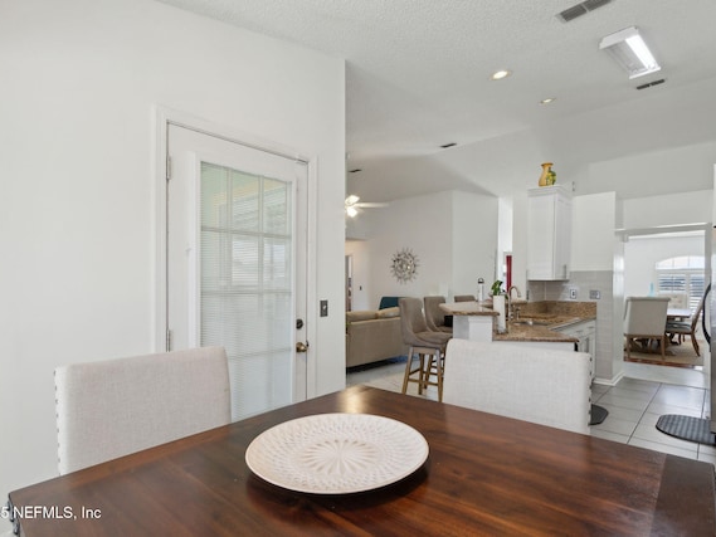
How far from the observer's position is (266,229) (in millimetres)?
2393

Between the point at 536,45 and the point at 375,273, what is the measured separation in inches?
247

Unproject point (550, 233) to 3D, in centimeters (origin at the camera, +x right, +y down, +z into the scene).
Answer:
(216, -40, 438)

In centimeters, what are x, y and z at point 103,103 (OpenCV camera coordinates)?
(-119, -77, 186)

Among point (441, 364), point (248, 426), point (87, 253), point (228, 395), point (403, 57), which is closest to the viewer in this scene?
point (248, 426)

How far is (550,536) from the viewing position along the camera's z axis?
663 mm

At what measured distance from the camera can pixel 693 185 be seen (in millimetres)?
4731

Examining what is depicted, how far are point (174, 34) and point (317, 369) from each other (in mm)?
2123

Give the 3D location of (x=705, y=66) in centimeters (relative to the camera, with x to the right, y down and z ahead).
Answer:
(297, -173, 331)

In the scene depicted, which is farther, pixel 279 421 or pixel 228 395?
pixel 228 395

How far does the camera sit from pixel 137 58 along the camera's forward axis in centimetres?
196

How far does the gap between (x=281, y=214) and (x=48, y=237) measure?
1167mm

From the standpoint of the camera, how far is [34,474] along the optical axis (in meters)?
1.66

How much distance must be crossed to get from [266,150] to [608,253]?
13.4 ft

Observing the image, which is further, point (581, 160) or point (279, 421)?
point (581, 160)

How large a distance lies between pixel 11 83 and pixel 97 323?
105 centimetres

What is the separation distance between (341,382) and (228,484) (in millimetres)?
2023

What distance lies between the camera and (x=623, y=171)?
524 cm

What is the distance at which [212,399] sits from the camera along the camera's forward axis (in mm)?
1392

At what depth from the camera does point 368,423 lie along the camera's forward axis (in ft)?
3.68

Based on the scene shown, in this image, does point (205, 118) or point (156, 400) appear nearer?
point (156, 400)

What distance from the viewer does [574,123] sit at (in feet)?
15.5

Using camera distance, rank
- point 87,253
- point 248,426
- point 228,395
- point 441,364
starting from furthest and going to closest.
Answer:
point 441,364
point 87,253
point 228,395
point 248,426
